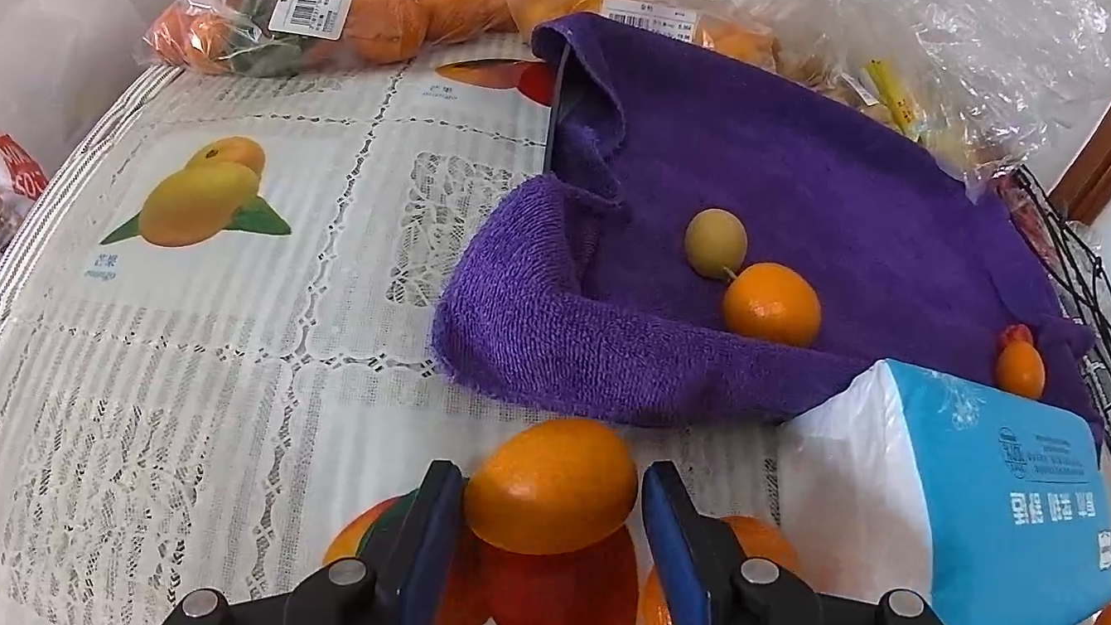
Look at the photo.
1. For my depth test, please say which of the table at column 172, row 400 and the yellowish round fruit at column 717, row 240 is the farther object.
The yellowish round fruit
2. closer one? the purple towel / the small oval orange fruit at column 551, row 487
The small oval orange fruit
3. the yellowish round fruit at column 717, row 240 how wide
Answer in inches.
0.9 inches
